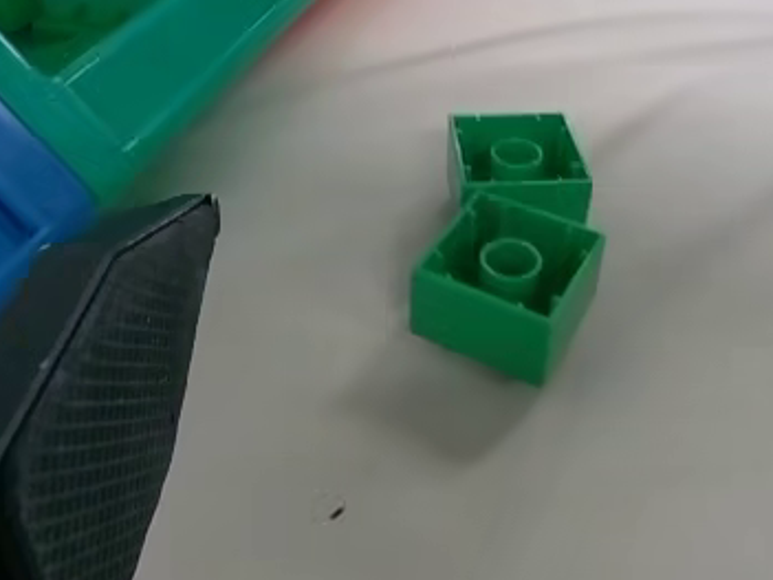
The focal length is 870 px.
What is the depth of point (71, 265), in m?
0.07
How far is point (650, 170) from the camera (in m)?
0.24
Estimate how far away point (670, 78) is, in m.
0.29
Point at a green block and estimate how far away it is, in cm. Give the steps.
Location: (503, 292)
Opposite edges: (473, 357), (534, 210)
Span in pixels = sqrt((534 - 473)**2 + (357 - 210)**2) = 159 px
Physical span ~ 3.5 cm
Distance = focal length * physical span / span in pixels = 870 * 3.5 / 159 = 19.2 cm
